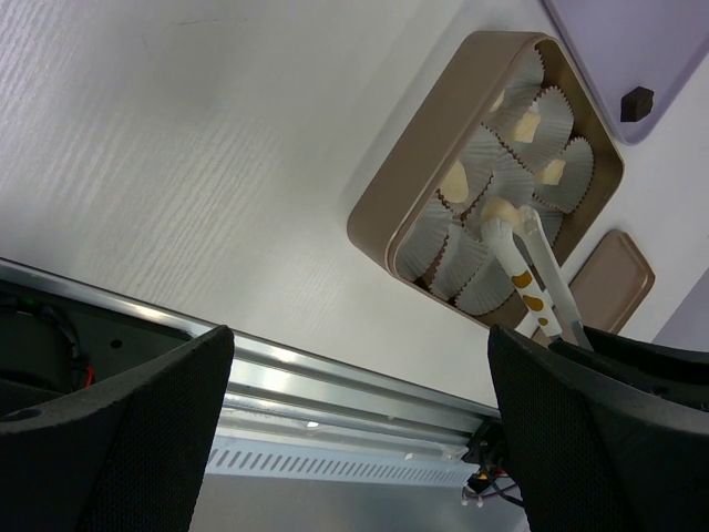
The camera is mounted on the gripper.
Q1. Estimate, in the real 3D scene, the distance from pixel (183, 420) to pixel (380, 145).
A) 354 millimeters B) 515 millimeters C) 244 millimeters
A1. C

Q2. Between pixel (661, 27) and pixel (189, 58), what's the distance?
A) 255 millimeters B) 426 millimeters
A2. B

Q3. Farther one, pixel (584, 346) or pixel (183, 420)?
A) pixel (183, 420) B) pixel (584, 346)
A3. B

